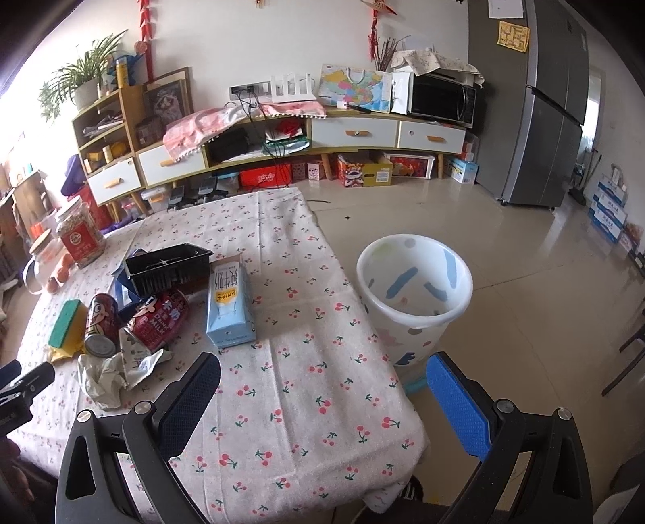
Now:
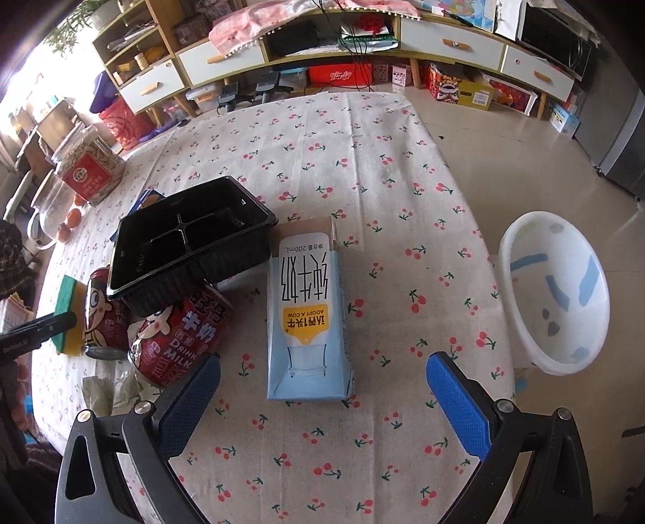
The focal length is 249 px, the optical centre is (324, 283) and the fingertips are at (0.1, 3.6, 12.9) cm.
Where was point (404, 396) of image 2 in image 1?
[289, 338]
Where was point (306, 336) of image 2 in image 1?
[226, 301]
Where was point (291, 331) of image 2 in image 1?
[219, 301]
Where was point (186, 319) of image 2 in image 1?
[164, 304]
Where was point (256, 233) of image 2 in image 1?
[203, 259]
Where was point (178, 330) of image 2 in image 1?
[159, 309]
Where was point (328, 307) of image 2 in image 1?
[236, 287]
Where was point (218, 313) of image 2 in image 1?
[182, 304]
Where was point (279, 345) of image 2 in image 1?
[213, 307]
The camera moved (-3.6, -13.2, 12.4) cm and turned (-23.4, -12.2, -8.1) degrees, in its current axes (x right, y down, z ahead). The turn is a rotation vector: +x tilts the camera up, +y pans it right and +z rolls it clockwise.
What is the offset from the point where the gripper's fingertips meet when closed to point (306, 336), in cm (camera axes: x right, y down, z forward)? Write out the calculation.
In image 1: (226, 301)
Lens distortion: small
Corrected for the turn = (226, 301) rotated by (23.4, 12.2, 8.1) degrees = (285, 187)
Shift in y = 187 - 336 = -149 px
Pixels from centre = 187 - 283 = -96 px
Depth = (focal length * move down - pixels from centre * move ahead) / shift = (249 * (-13.2) - (-96) * 12.4) / (-149) = (-3286.8 - (-1190.4)) / (-149) = -2096.4 / (-149) = 14.1 cm
Right of the camera = (x - centre x) * depth / focal length = (306 - 324) * 14.1 / 249 = -1.0 cm
Down from the camera = (y - centre y) * depth / focal length = (336 - 283) * 14.1 / 249 = 3.0 cm
From the fingertips = (right, down, depth) - fingertips = (-1.0, 3.0, 14.1) - (0.1, 3.6, 12.9) = (-1.1, -0.6, 1.2) cm
Would closing now pinch that exact spot? maybe
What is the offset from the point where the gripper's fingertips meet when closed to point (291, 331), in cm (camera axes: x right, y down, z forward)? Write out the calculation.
In image 1: (219, 301)
Lens distortion: small
Corrected for the turn = (219, 301) rotated by (23.4, 12.2, 8.1) degrees = (279, 186)
Shift in y = 186 - 331 = -145 px
Pixels from centre = 186 - 283 = -97 px
Depth = (focal length * move down - pixels from centre * move ahead) / shift = (249 * (-13.2) - (-97) * 12.4) / (-145) = (-3286.8 - (-1202.8)) / (-145) = -2084 / (-145) = 14.4 cm
Right of the camera = (x - centre x) * depth / focal length = (291 - 324) * 14.4 / 249 = -1.9 cm
Down from the camera = (y - centre y) * depth / focal length = (331 - 283) * 14.4 / 249 = 2.8 cm
From the fingertips = (right, down, depth) - fingertips = (-1.9, 2.8, 14.4) - (0.1, 3.6, 12.9) = (-2.0, -0.8, 1.5) cm
Would closing now pinch that exact spot? no
